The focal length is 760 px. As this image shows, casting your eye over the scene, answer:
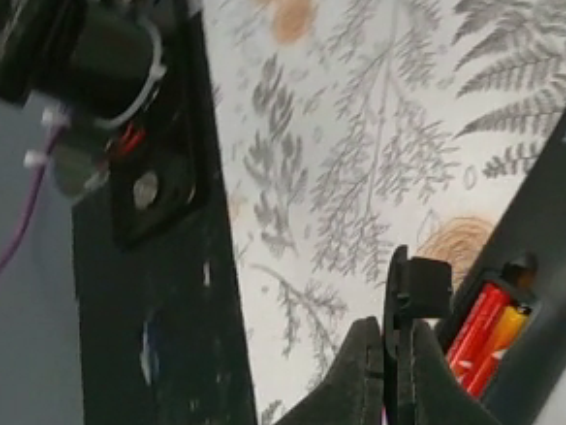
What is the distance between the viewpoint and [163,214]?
0.416 metres

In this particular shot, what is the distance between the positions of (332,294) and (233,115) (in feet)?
0.418

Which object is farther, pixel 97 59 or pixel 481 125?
pixel 97 59

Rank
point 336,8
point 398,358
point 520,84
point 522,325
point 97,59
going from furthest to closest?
point 97,59, point 336,8, point 520,84, point 522,325, point 398,358

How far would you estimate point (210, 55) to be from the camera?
436 mm

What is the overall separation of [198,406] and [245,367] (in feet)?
0.107

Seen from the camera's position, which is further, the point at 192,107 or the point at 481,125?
the point at 192,107

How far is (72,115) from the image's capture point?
0.514m

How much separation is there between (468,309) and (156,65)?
0.255 m

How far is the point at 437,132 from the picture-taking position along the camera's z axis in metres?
0.309

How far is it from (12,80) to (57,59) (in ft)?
0.095

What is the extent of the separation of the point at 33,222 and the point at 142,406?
183 mm

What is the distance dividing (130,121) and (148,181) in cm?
4.4

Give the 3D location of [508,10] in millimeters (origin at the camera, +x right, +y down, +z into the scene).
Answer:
(92, -82, 302)

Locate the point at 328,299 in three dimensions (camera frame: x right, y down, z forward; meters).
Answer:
(0.020, 0.037, 0.324)

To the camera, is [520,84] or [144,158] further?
[144,158]

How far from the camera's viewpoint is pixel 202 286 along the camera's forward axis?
38.9 centimetres

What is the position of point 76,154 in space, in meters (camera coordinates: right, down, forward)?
(-0.127, -0.036, 0.502)

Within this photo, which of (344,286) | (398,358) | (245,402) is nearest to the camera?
(398,358)

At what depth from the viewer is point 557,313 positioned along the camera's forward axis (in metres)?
0.233

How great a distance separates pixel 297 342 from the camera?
32.9 centimetres

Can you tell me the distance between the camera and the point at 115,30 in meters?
0.425

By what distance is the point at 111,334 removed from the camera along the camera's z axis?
425 mm
